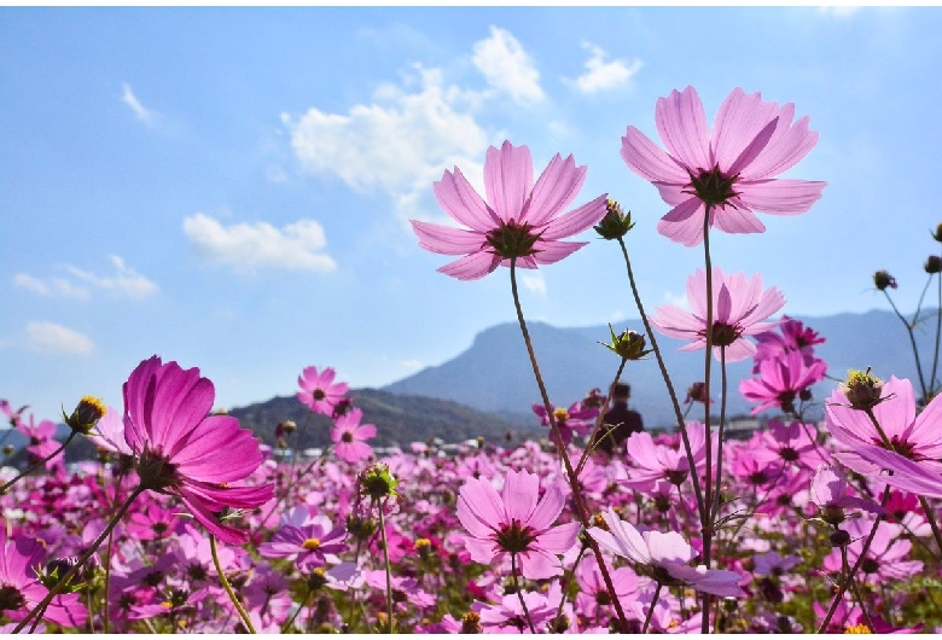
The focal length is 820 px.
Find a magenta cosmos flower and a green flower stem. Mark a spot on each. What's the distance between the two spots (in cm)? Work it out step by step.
Magenta cosmos flower: pixel (724, 162), depth ≈ 30.7 cm
Green flower stem: pixel (705, 425), depth ≈ 29.1 cm
Gap in the image plane ≈ 9.7 cm
Depth gap = 30.7 - 29.1 = 1.6 cm
Straight-line distance = √(gap in the image plane² + depth gap²) = √(9.7² + 1.6²) = 9.8 cm
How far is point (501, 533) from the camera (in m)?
0.341
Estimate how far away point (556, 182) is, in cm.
31.6
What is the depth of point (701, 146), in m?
0.307
